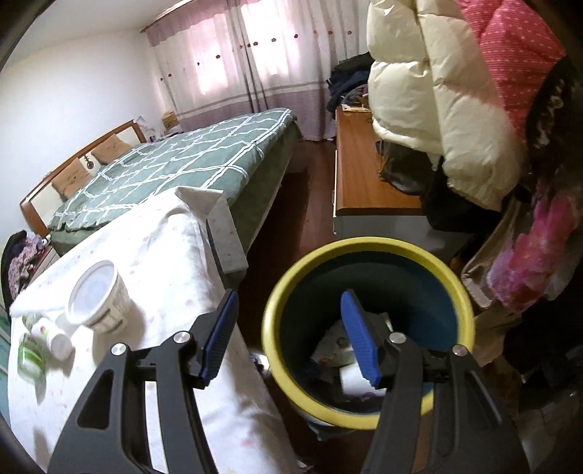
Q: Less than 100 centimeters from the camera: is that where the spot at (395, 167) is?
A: Yes
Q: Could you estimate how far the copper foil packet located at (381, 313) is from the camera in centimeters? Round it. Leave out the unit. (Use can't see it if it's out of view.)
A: can't see it
